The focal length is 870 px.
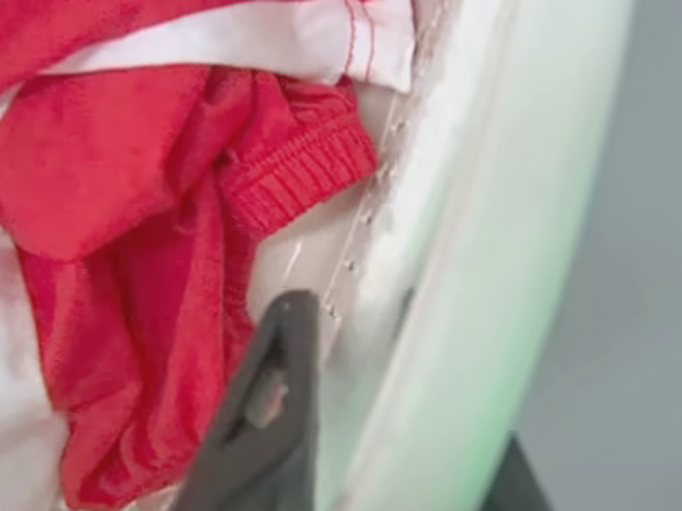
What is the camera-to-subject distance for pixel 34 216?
0.176 m

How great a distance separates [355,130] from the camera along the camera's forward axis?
19.9 centimetres

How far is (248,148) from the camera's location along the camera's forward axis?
0.196 m

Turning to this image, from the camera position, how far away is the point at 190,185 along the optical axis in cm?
18.8

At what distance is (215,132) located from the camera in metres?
0.189

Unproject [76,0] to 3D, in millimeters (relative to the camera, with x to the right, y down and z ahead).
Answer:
(-55, -52, 177)

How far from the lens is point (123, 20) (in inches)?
7.10

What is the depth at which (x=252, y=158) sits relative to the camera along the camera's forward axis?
0.196 meters

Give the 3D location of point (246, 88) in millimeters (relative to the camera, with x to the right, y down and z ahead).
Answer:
(-21, -37, 191)

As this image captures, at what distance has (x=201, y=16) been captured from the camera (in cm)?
18.5

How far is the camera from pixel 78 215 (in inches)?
6.93
